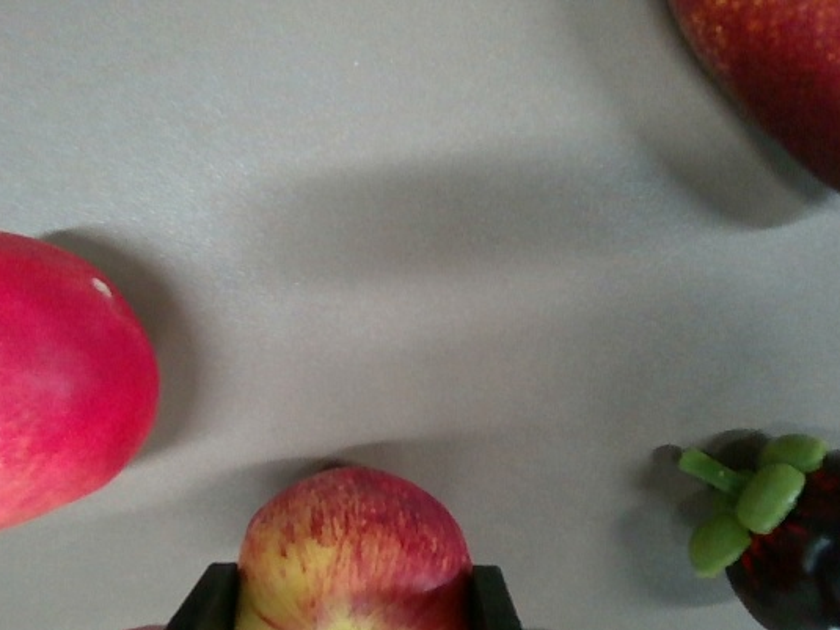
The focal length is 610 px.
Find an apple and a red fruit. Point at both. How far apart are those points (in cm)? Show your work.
Apple: at (21, 376), depth ≈ 12.9 cm
Red fruit: at (803, 63), depth ≈ 13.9 cm
Difference across the image ≈ 18.8 cm
Depth difference = 13.9 - 12.9 = 1.0 cm
Distance = √(difference across the image² + depth difference²) = √(18.8² + 1.0²) = 18.8 cm
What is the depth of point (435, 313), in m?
0.19
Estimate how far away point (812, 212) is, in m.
0.19
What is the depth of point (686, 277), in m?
0.19
